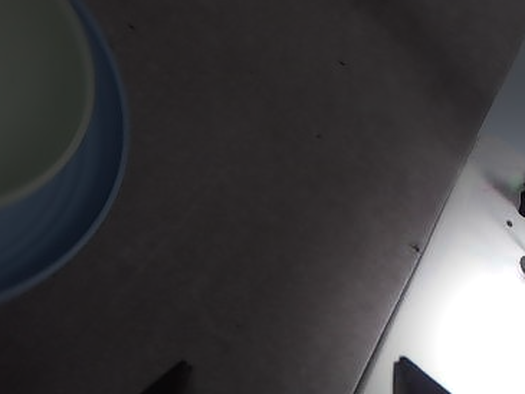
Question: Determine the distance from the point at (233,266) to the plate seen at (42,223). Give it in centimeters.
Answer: 12.1 centimetres

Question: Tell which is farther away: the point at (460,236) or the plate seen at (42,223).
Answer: The point at (460,236)

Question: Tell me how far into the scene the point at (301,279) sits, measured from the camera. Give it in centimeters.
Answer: 41.0 centimetres

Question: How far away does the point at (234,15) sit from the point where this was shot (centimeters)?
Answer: 49.5 centimetres

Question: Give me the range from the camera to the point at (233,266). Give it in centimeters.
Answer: 39.5 centimetres

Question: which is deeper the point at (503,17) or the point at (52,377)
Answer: The point at (503,17)

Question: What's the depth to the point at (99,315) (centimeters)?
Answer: 35.0 centimetres

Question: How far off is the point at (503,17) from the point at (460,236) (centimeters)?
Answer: 28.0 centimetres

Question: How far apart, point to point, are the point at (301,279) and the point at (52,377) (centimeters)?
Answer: 15.7 centimetres

